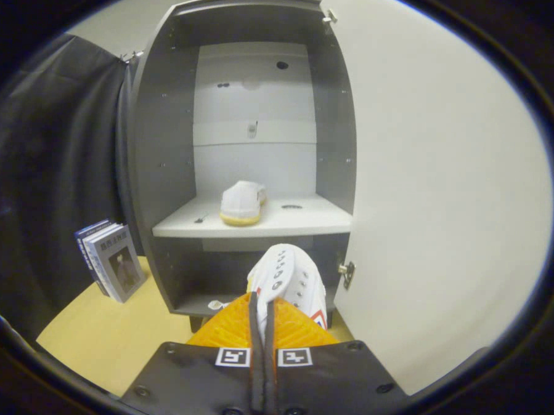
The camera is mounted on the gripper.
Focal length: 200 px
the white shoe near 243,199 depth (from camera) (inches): 11.4
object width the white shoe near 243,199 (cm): 5.9
